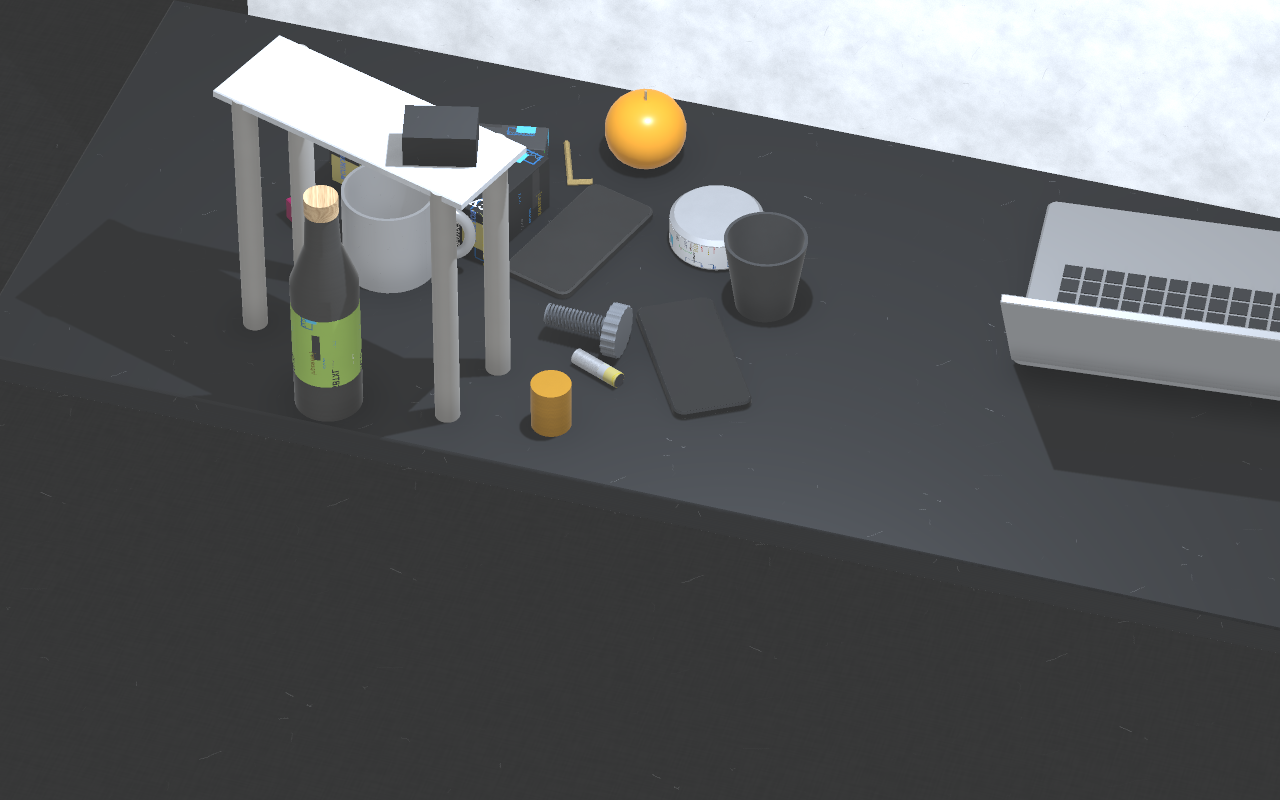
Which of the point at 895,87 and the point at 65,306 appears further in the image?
the point at 895,87

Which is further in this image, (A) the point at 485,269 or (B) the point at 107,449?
(B) the point at 107,449

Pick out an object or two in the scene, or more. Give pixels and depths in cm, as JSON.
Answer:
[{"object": "mug", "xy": [390, 231], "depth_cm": 514.4}, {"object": "cylinder", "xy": [551, 403], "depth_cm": 502.6}]

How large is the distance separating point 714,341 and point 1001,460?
0.29 m

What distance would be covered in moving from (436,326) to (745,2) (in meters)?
0.72

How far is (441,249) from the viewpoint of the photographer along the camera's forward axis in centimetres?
493.2

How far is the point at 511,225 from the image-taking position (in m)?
5.23

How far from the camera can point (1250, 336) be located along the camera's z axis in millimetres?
4900

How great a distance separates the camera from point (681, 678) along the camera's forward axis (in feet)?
18.71

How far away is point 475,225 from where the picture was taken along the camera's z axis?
5.19 meters

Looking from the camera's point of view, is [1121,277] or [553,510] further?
[553,510]

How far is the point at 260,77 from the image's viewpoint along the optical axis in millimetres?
5007

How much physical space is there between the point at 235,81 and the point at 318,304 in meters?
0.21

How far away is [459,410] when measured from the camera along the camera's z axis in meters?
5.07

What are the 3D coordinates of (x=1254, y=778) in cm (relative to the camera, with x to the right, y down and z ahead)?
(59.2, 36.5, 560.5)

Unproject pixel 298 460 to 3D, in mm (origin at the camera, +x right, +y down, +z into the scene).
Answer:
(-348, 62, 5933)

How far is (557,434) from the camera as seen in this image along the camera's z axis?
5052 millimetres

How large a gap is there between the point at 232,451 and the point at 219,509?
8.7cm
